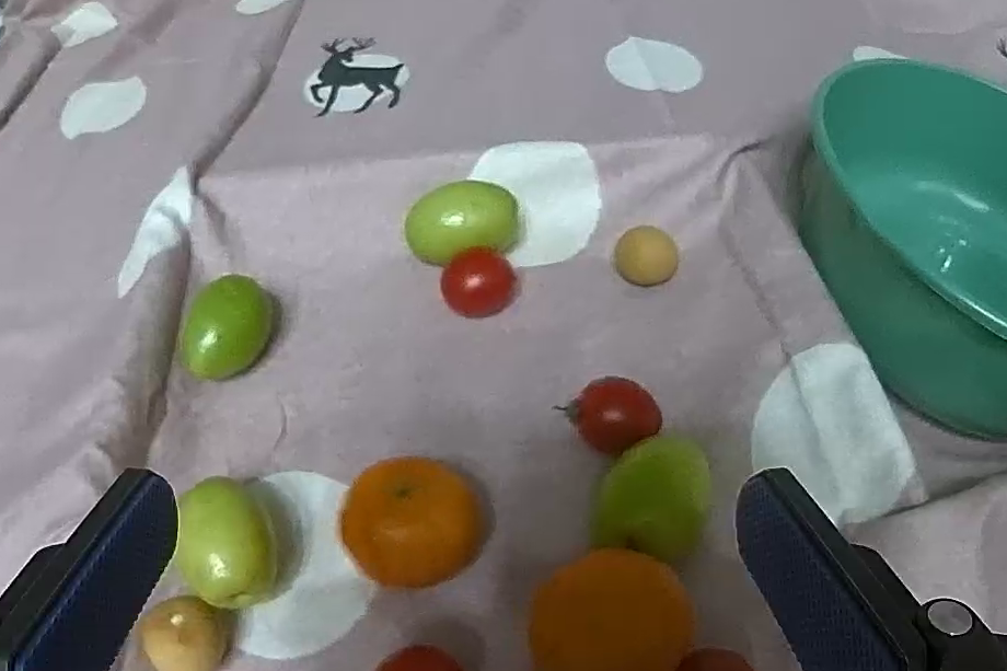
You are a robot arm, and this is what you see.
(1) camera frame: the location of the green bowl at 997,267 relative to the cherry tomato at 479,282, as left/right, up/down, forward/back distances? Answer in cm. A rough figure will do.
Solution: right 29; up 1; forward 1
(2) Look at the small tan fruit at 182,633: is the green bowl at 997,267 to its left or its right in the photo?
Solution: right
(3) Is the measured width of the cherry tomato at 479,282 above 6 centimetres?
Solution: no
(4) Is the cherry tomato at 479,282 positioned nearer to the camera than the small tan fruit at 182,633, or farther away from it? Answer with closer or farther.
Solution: farther
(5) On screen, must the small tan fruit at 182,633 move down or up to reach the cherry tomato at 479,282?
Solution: up
